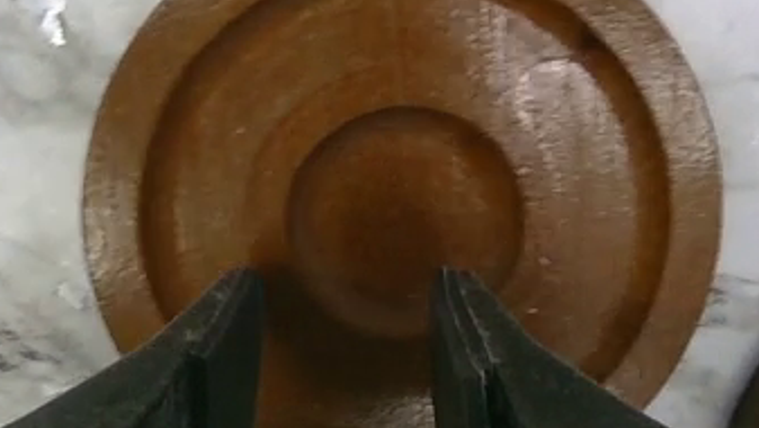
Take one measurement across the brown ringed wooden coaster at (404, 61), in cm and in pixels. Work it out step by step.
True size ≈ 11.1 cm
Edges: (114, 343), (680, 48)
Size in the image = √((680 − 114)² + (343 − 48)²) = 638 px
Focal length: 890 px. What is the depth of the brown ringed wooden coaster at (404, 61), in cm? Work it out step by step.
Depth = focal length × true size / size in the image = 890 × 11.1 / 638 = 15.5 cm
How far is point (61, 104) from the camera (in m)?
0.157
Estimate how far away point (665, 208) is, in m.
0.153
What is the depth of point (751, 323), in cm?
16.6
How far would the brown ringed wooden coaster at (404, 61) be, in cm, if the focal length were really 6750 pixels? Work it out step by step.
Depth = focal length × true size / size in the image = 6750 × 11.1 / 638 = 117.4 cm
